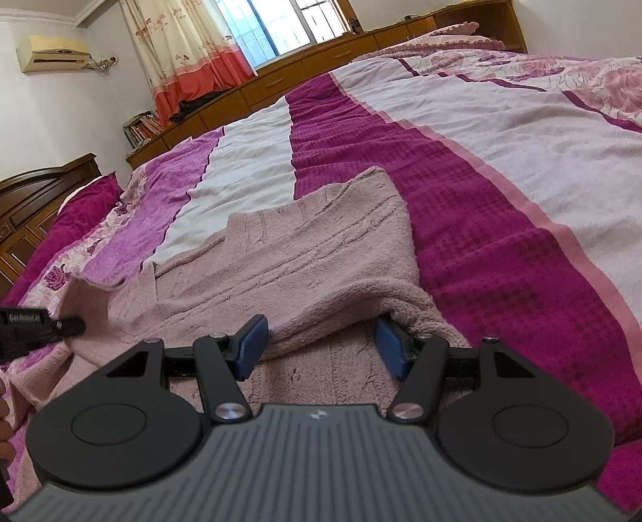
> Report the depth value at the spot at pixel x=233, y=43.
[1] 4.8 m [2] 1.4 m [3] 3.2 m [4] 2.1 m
[4] 2.1 m
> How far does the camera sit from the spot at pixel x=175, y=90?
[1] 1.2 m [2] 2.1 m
[2] 2.1 m
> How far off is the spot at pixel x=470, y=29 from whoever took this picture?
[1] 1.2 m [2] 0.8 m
[2] 0.8 m
